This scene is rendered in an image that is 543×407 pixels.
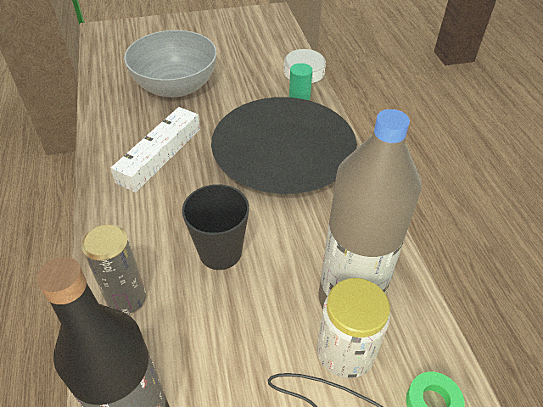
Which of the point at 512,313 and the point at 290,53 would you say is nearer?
the point at 290,53

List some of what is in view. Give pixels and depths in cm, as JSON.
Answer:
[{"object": "plate", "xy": [282, 145], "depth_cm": 89.7}, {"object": "can", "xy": [306, 58], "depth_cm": 102.8}]

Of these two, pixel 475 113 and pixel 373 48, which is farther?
pixel 373 48

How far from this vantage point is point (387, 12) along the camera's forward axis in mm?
2787

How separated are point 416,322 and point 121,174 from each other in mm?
497

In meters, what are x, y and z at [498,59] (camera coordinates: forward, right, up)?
(2.480, 1.121, 0.710)

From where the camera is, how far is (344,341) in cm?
54.8

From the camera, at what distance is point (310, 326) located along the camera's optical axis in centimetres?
66.5

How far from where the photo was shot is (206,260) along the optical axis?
2.323 ft

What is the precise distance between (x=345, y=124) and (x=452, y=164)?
1.212 m

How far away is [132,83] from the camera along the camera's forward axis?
40.32 inches

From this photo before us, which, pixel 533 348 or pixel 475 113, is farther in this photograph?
pixel 475 113

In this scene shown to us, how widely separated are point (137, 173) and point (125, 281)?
0.239 meters

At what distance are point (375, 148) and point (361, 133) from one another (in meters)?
1.659

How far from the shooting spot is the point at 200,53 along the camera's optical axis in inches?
40.70

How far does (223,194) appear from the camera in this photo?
0.707m

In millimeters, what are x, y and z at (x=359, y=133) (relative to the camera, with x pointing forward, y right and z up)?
(2095, 366, 292)

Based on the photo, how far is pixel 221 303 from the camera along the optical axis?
68.7cm
